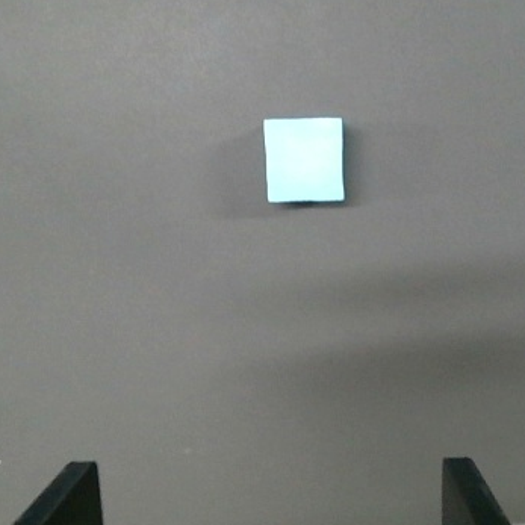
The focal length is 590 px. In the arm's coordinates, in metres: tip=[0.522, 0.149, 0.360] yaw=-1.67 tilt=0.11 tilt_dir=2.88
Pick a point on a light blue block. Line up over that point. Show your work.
Light blue block: pixel (303, 147)
Spot straight below the gripper: (306, 264)
Gap right in the image: about 0.001 m
Gap up in the image: about 0.101 m
Image right, in the arm's axes = (cos(yaw), sin(yaw)) = (cos(-1.67), sin(-1.67)) = (-0.099, -0.995)
Image up, in the arm's axes = (-sin(yaw), cos(yaw)) = (0.995, -0.099)
Move = gap right * image right + gap up * image up = 0.001 * (-0.099, -0.995) + 0.101 * (0.995, -0.099) = (0.100, -0.011) m
Goal = tip + move = (0.522, 0.149) + (0.100, -0.011) = (0.622, 0.138) m
Length of the move = sqrt(0.100^2 + (-0.011)^2) = 0.101 m
Lined up before moving (within 0.02 m)? 0.101 >= 0.02, so no
